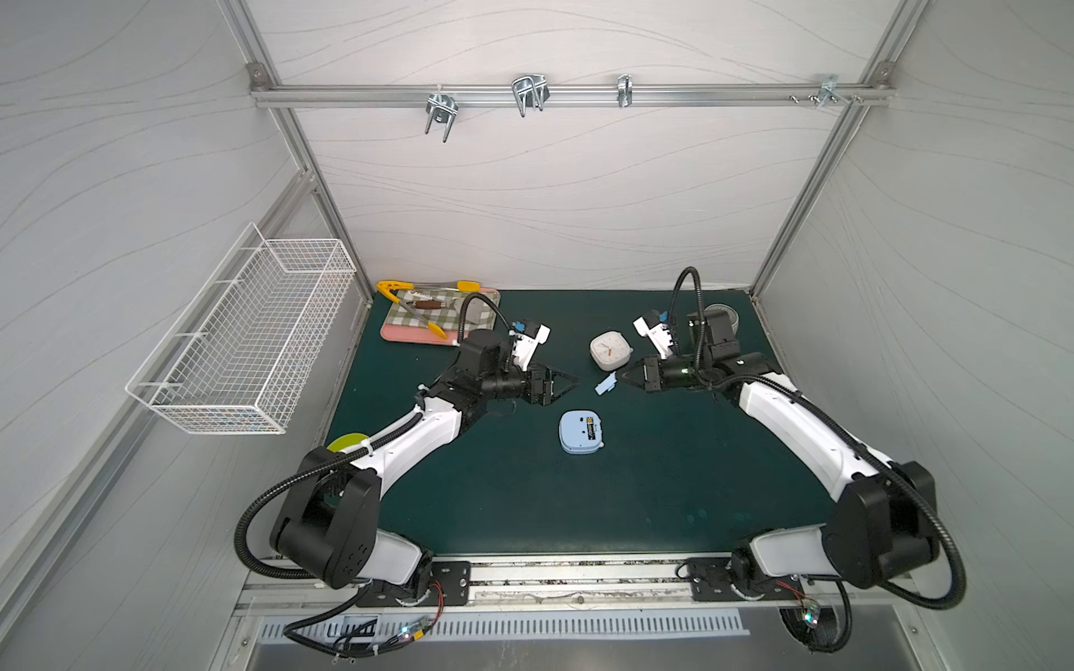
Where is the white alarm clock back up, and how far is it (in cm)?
(611, 349), 106.3 cm
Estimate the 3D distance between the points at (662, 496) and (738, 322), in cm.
49.8
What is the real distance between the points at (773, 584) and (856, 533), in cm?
35.1
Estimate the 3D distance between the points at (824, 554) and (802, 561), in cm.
9.4
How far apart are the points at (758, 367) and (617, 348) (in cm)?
48.5
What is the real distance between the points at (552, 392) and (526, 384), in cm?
4.9
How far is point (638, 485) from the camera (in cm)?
88.0
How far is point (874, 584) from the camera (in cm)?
42.7
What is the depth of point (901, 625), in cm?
71.8
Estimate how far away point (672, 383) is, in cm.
72.6
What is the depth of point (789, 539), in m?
0.577
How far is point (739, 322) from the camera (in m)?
1.080
